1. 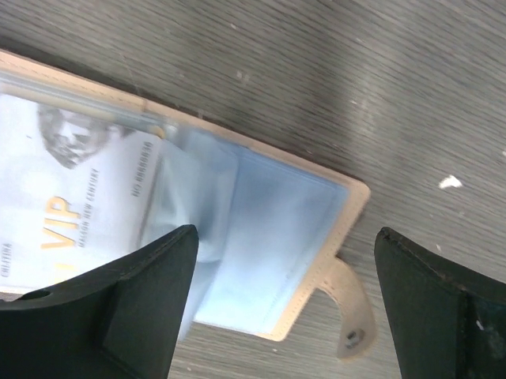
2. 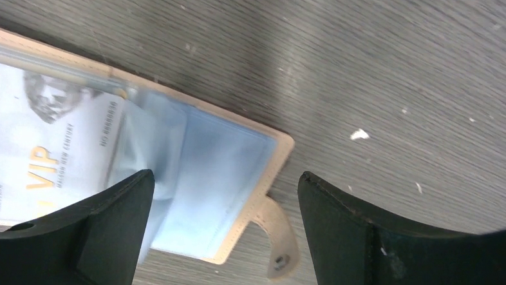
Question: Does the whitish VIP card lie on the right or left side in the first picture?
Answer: Left

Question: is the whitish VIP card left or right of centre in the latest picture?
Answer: Left

